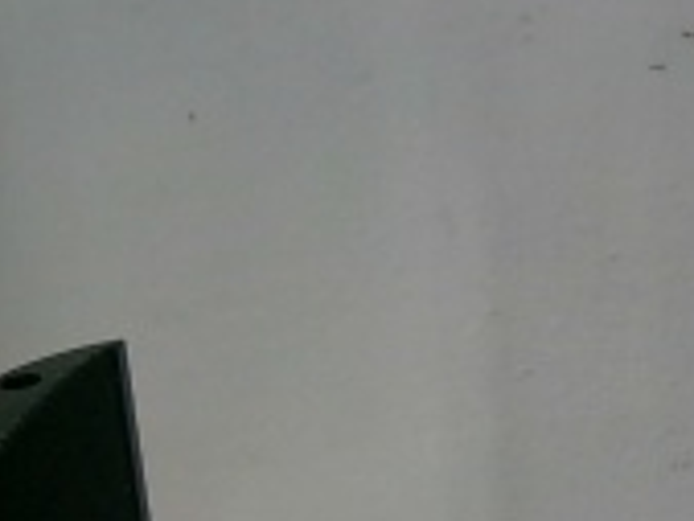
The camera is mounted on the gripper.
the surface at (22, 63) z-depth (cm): 27.4
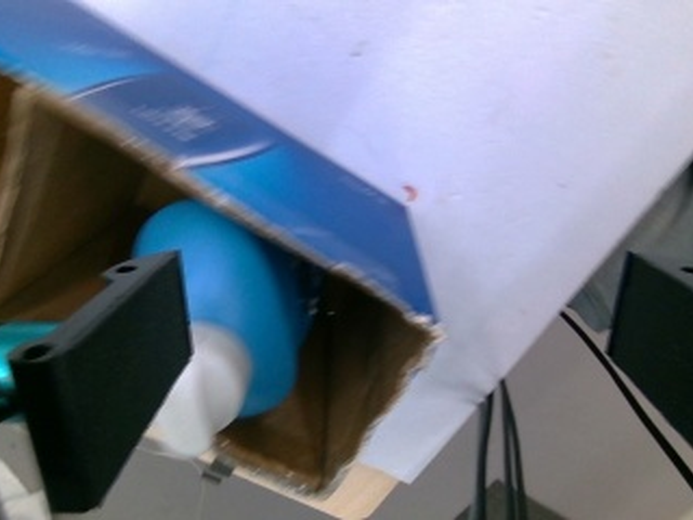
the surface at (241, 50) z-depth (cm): 28.5
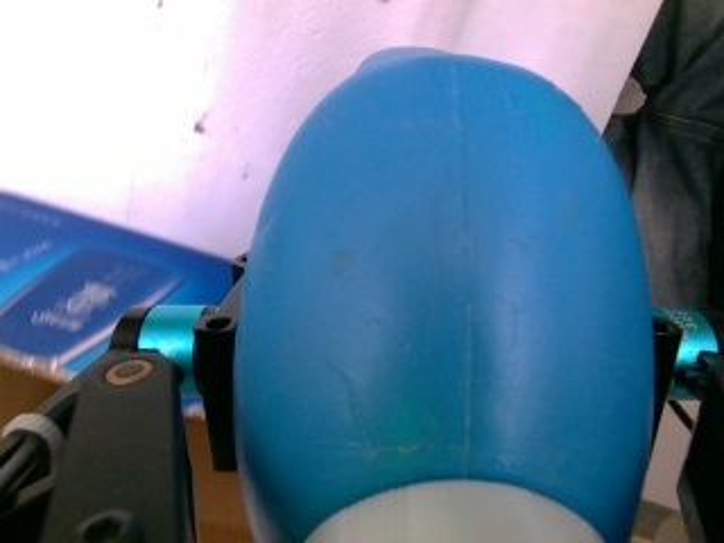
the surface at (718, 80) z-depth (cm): 39.0
